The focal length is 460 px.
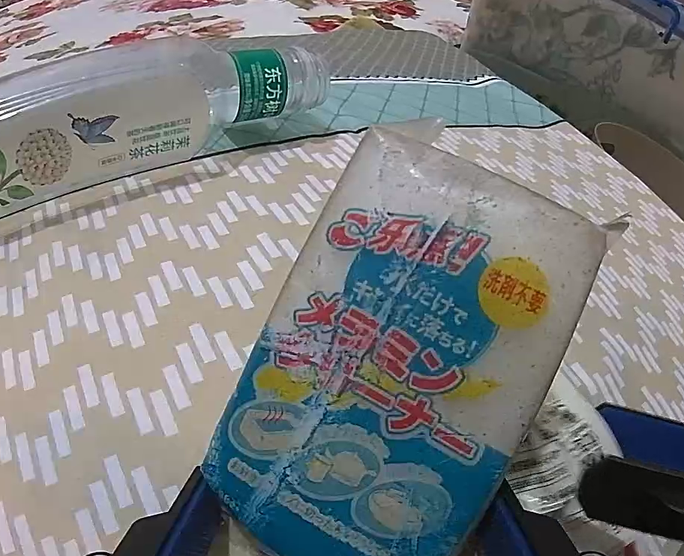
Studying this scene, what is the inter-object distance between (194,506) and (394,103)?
309 millimetres

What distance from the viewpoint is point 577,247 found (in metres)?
0.09

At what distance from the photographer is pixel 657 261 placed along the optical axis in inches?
10.23

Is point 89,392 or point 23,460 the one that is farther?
point 89,392

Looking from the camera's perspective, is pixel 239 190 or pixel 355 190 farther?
pixel 239 190

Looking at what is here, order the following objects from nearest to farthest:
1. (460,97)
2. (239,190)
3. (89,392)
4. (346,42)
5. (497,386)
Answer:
1. (497,386)
2. (89,392)
3. (239,190)
4. (460,97)
5. (346,42)

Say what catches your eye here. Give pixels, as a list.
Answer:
- empty clear tea bottle [111, 122]

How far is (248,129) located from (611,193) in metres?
0.26

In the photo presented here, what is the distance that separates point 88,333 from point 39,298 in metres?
0.03

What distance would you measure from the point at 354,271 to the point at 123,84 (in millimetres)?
150

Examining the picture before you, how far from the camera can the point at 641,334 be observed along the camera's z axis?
0.20 m

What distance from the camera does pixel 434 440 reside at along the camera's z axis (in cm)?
8.8

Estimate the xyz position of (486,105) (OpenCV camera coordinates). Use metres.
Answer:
(0.124, -0.156, 0.373)

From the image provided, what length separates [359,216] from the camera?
0.334ft

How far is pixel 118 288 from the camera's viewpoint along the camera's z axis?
16.1 cm

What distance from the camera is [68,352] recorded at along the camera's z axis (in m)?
0.14

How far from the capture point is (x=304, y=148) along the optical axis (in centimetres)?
25.3

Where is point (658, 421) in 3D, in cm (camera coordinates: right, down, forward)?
(11.9, 4.8, 13.7)
